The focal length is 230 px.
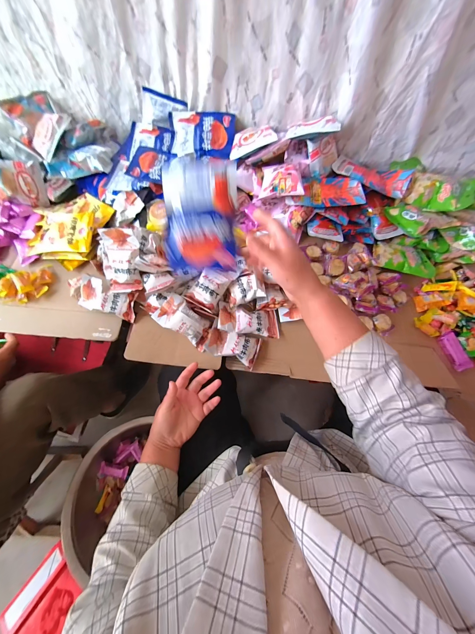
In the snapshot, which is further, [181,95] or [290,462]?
[181,95]

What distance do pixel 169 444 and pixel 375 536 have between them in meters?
0.34

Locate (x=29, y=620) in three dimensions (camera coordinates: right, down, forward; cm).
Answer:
(-56.2, 81.7, 61.1)

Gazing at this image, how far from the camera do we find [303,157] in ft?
1.97

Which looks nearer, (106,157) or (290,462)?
(290,462)

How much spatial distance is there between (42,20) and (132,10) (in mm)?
209

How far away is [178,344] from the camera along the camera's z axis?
522mm

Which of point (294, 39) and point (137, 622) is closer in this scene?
point (137, 622)

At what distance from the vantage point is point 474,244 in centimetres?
59.6

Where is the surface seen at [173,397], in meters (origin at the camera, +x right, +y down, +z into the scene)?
(-0.124, 0.155, 0.437)

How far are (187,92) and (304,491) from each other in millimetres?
868

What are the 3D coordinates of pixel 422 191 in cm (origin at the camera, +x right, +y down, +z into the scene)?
(47.8, -32.5, 58.7)

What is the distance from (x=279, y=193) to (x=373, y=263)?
0.30 m

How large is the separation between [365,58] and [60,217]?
78.0 centimetres

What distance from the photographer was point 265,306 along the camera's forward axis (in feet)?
1.76

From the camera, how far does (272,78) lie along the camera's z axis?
1.755 ft

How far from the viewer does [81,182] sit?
2.111ft

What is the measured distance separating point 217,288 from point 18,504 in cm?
73.0

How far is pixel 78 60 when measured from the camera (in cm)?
54.0

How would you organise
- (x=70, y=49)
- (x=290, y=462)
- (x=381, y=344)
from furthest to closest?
(x=70, y=49) → (x=290, y=462) → (x=381, y=344)

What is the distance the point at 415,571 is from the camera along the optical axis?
186mm

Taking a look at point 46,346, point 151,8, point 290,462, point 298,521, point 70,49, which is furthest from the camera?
point 46,346

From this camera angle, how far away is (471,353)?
53.2cm
